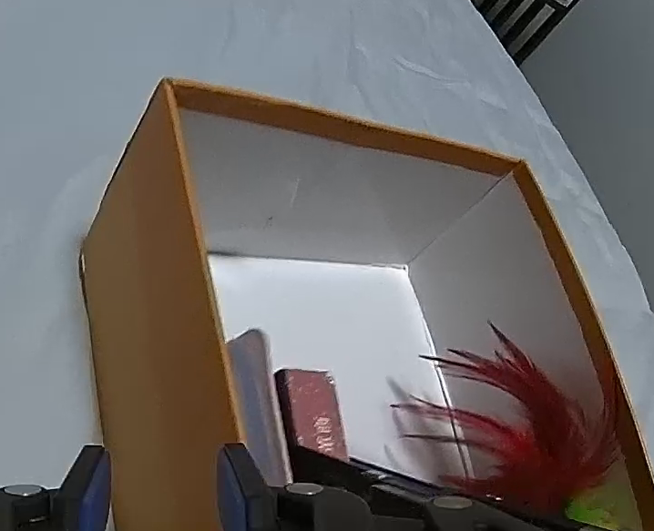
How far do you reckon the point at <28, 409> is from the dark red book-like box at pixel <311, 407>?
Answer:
Approximately 13.1 cm
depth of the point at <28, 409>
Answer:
Approximately 27.3 cm
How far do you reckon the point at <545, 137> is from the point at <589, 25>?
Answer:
Approximately 91.5 cm
